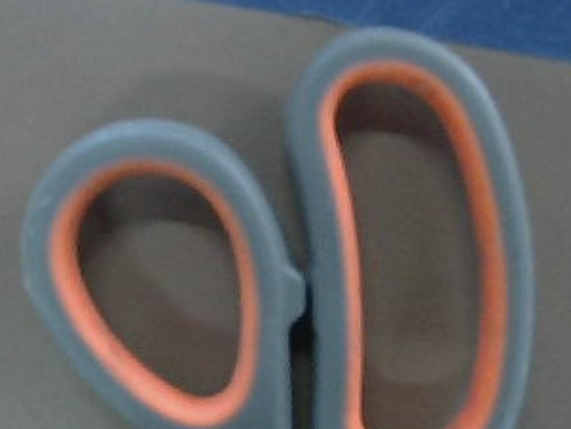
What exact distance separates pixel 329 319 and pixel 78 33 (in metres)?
0.06

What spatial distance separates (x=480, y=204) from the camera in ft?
0.46

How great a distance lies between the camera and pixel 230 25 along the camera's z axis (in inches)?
5.60

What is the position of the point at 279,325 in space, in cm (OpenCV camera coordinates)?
(-0.1, 1.7, 13.3)

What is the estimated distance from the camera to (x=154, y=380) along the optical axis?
136 mm

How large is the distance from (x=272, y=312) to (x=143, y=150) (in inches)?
1.24

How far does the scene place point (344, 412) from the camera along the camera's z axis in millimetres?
133

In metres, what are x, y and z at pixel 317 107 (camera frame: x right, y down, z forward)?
(0.005, -0.016, 0.136)

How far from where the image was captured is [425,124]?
140 mm

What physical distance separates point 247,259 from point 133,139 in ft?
0.08

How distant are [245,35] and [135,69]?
0.02 metres

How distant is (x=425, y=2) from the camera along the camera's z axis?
0.470ft

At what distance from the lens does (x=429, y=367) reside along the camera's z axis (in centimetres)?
14.2

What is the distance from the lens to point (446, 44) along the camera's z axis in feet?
0.47

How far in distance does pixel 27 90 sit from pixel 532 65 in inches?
3.16

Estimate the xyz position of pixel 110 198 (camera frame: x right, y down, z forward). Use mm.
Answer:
(-27, -3, 138)

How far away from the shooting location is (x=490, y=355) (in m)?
0.14

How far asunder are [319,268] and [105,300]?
3.5cm
